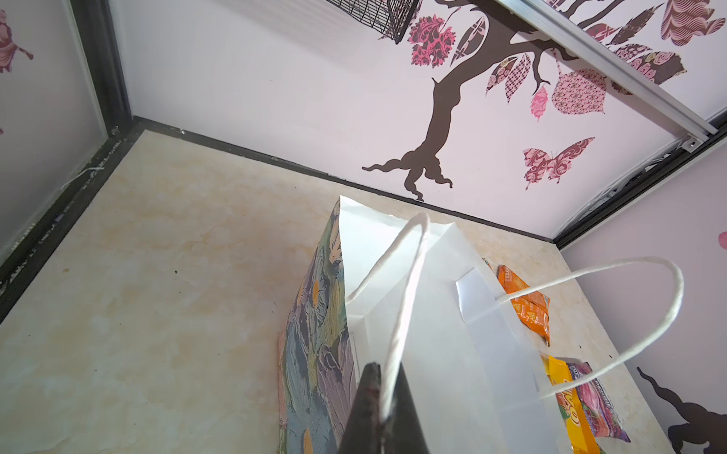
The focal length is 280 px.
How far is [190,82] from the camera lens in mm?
498

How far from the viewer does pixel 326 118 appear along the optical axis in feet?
1.849

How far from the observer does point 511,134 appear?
2.063ft

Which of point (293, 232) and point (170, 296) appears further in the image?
point (293, 232)

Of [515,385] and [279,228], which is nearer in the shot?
[515,385]

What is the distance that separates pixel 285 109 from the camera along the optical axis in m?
0.544

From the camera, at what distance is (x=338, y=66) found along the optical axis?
0.497m

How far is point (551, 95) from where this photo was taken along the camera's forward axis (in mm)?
562

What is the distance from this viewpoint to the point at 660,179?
68.4 cm

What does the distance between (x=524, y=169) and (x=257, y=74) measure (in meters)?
0.661

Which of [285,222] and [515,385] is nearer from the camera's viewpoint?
[515,385]

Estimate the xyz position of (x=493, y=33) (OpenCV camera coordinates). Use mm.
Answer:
(232, -322, 471)

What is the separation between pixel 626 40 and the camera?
474mm

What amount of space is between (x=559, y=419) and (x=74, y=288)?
50.0 cm

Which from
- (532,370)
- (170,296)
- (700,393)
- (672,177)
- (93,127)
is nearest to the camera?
(532,370)

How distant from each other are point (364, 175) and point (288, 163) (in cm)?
17.9

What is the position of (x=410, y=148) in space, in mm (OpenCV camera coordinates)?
(111, -171, 634)

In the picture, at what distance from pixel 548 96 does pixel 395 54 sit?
0.348 meters

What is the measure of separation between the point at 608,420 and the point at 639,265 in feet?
1.405

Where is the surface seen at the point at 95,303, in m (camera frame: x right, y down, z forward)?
(-0.311, 0.083, 0.342)

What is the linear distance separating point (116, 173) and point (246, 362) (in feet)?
1.115

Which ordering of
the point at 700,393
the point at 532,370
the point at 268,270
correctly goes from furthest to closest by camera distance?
the point at 700,393, the point at 268,270, the point at 532,370

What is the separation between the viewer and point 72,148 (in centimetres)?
45.0
